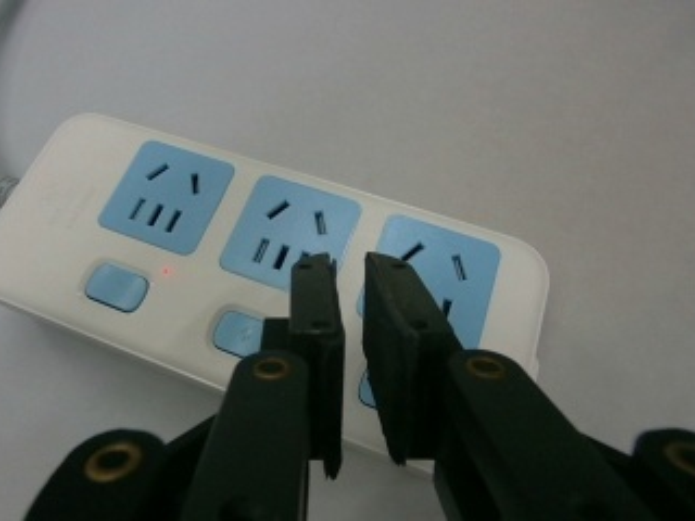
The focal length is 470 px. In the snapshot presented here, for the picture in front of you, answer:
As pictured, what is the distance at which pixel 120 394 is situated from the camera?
0.148 m

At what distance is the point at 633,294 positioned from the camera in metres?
0.168

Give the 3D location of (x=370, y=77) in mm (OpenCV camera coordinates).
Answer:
(10, -79, 204)

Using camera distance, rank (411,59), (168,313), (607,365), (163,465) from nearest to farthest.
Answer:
(163,465), (168,313), (607,365), (411,59)

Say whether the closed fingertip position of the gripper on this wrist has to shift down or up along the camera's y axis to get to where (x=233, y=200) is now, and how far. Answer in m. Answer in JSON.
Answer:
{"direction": "up", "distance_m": 0.025}

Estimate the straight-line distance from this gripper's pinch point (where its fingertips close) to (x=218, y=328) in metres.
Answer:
0.042

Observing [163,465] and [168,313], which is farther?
[168,313]

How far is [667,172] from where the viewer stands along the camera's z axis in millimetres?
188

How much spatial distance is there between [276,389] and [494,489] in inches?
1.18

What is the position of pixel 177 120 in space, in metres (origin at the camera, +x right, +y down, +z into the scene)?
(-0.072, -0.059, 0.192)

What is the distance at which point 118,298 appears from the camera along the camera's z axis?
5.17 inches

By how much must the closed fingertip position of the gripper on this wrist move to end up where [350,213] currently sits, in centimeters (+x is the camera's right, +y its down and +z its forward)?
(0.0, -2.1, 3.0)

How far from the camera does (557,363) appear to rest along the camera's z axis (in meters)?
0.157

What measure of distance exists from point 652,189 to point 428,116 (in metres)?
0.088

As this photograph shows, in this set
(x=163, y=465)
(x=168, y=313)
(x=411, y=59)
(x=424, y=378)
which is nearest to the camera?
(x=163, y=465)

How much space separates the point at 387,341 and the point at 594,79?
18.1 centimetres

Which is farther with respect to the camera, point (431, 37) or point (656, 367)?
point (431, 37)

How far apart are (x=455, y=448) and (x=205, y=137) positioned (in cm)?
16.0

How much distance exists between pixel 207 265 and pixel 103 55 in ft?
0.454

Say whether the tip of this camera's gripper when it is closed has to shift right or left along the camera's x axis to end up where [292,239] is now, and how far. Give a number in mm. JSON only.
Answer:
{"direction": "left", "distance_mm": 18}

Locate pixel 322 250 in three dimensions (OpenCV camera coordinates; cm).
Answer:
(-0.8, -0.3, 13.8)

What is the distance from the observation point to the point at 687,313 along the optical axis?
0.166 metres

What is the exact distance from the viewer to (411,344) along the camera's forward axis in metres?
0.075

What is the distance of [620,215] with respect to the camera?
0.590 feet

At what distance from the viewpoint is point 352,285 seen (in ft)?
0.441

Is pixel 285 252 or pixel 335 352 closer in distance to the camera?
pixel 335 352

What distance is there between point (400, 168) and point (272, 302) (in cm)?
8.3
